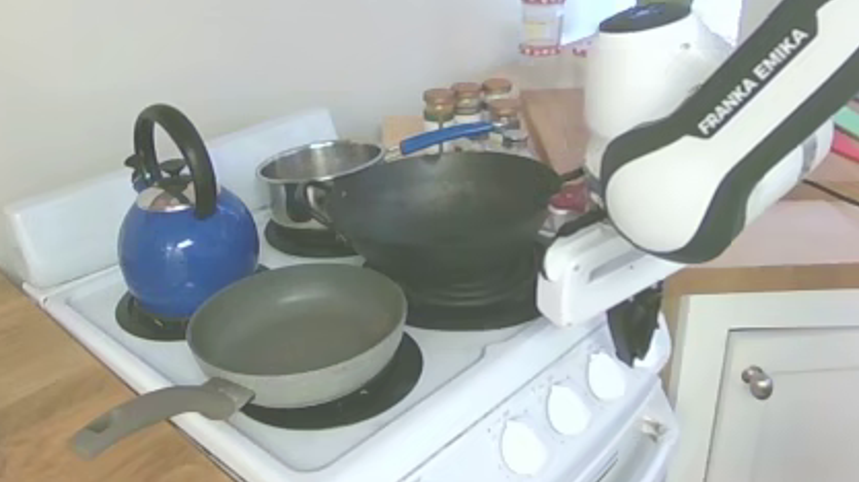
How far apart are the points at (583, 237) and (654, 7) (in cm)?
19.2
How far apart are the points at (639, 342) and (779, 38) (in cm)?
40.0
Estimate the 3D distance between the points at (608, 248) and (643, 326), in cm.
13.2
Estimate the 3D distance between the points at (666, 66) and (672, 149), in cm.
11.3
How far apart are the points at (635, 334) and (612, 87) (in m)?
0.264
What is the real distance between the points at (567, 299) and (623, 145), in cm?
18.5
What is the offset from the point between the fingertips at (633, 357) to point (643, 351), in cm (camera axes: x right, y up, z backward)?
0.5, 0.9, 1.4
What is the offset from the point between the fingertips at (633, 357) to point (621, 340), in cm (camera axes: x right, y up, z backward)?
-1.8, 1.9, 1.6
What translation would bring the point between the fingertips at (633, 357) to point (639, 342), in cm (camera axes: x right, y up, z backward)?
-0.3, 1.9, 2.4
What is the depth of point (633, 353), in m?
0.760
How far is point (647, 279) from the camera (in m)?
0.712
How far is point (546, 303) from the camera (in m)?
0.693
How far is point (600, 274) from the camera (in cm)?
68.3
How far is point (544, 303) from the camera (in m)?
0.696
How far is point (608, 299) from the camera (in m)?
0.698
